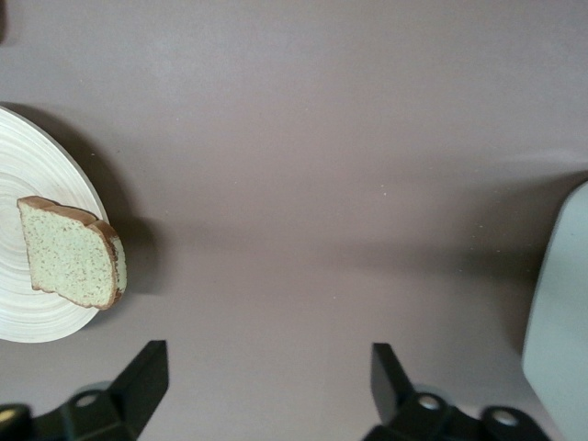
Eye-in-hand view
Left/right offset of the plate at (38, 167) with respect to the end effector? No need to be exact.
Answer:
left 27 cm
the move, not forward, that aims the claw at the bread? No need to be exact.
Answer:
left 22 cm, up 0 cm
How far from the camera would you say the bread is? No need to be exact.
Answer:
38 cm
remaining TCP advance to the plate at (38, 167)? No need to be exact.
Answer:
24 cm
To aim the TCP right at the plate at (38, 167), is that up or down in the image?
Answer:
up
